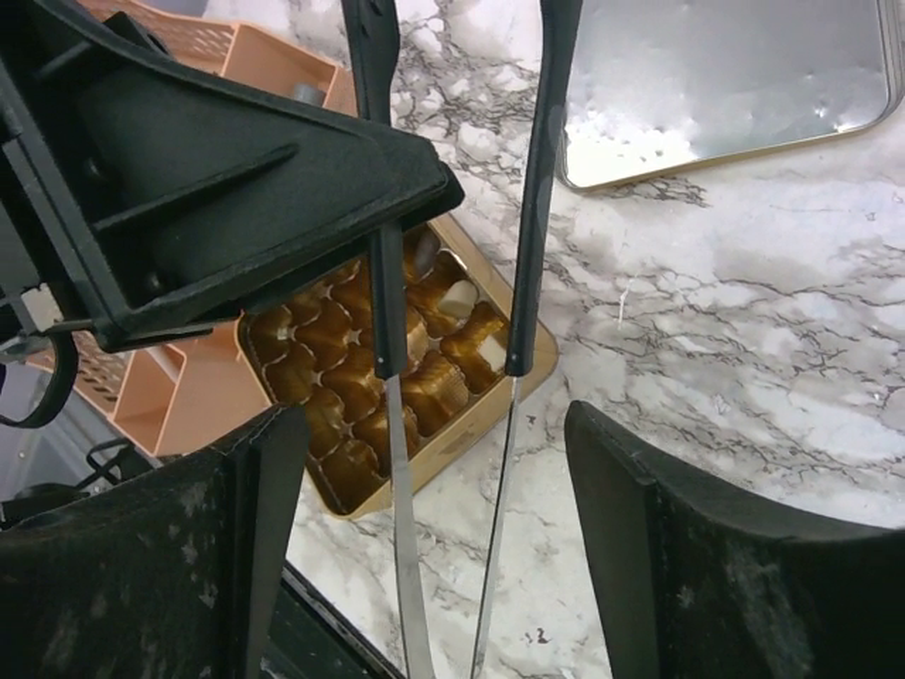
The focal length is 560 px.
Which way is the silver metal tray at pixel column 680, row 84 from the gripper, left or right?
[1] right
[2] left
[1]

Quick one: depth of the silver metal tray at pixel column 680, row 84?
[1] 8 inches
[2] 13 inches
[3] 4 inches
[2]

